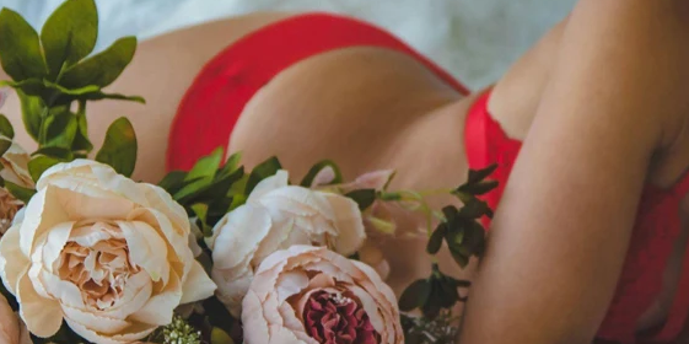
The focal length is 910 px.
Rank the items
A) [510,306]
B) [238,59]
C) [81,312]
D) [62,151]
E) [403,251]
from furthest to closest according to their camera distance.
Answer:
[238,59] → [403,251] → [510,306] → [62,151] → [81,312]

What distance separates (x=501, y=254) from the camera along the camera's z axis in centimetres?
67

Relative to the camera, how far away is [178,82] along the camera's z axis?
40.8 inches

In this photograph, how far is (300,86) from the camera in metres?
1.00

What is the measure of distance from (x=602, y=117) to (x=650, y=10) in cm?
9

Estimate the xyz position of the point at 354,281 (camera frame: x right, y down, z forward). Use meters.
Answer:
(0.00, 0.06, 0.48)

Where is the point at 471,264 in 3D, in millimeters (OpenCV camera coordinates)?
(105, 78, 781)

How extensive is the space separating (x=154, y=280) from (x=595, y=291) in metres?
0.37

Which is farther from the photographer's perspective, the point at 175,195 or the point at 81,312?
the point at 175,195

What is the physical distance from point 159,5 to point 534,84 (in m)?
0.80

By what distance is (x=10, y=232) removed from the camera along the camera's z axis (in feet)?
1.41

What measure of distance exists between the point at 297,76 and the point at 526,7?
509 mm

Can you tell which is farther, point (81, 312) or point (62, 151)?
point (62, 151)

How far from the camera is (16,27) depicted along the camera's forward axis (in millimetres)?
524

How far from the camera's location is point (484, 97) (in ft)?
3.07

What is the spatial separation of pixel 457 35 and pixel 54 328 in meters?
1.00

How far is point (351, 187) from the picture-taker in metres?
0.61

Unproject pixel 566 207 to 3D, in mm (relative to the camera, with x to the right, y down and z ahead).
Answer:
(156, 24, 663)

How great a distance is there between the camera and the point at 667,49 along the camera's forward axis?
0.69 metres

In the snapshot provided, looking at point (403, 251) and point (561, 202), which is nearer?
point (561, 202)

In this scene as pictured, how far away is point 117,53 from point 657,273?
1.65 ft

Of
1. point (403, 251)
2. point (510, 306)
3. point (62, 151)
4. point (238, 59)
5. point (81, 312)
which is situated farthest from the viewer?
point (238, 59)

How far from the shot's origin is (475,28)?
136 centimetres
